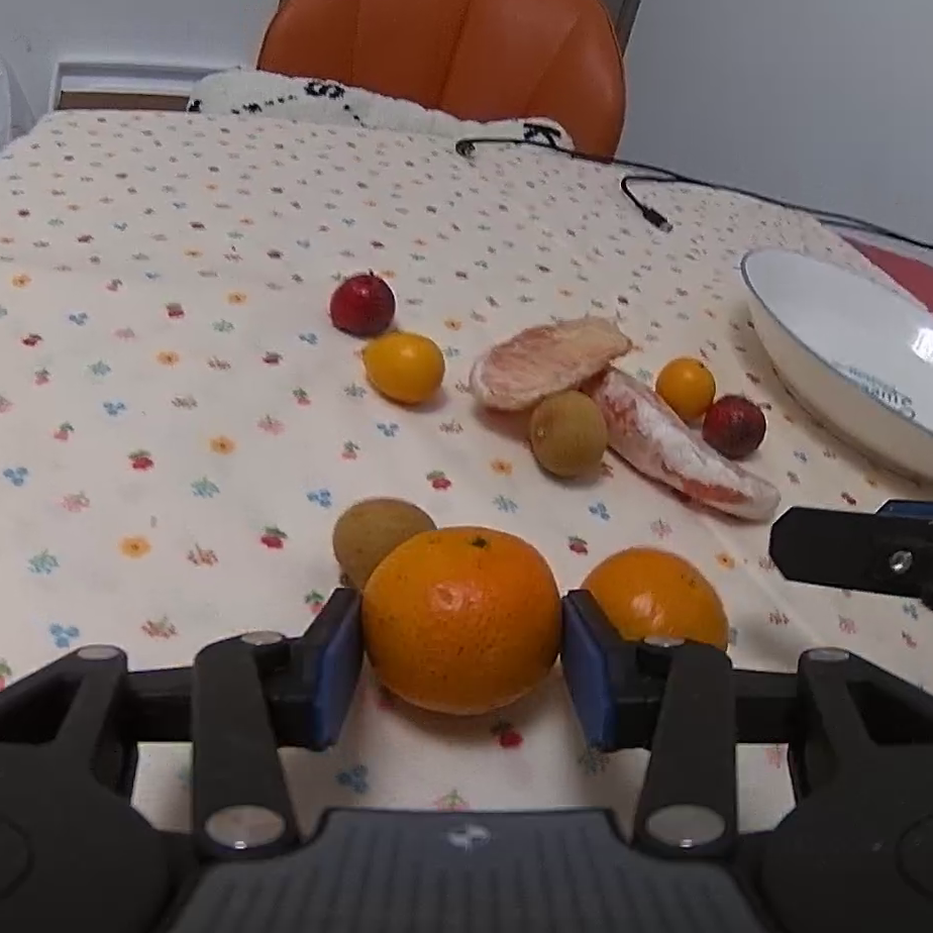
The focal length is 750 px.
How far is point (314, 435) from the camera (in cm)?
23.8
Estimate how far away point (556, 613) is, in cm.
14.8
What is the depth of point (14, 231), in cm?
29.5
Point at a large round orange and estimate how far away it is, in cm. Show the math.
Location: (459, 609)
Opposite edges: (461, 527), (461, 714)
Size in the image = 714 - 527 = 187 px
Physical size ~ 3.8 cm
Depth = focal length * physical size / size in the image = 750 * 3.8 / 187 = 15.2 cm
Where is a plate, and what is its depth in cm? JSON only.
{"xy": [874, 363], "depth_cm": 41.3}
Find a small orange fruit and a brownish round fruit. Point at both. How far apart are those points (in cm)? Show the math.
Small orange fruit: pixel (403, 363), depth ~ 25.6 cm
Brownish round fruit: pixel (565, 426), depth ~ 24.4 cm
Difference across the image ~ 5.8 cm
Depth difference = 25.6 - 24.4 = 1.2 cm
Total distance = sqrt(difference across the image**2 + depth difference**2) = sqrt(5.8**2 + 1.2**2) = 5.9 cm
